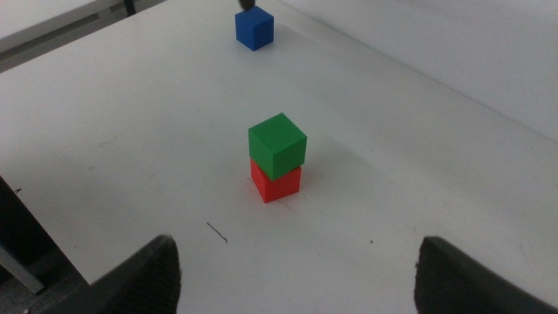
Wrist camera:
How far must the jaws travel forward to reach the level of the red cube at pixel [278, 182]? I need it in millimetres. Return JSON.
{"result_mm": 354}
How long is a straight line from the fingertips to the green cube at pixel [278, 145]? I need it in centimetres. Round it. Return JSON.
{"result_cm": 33}
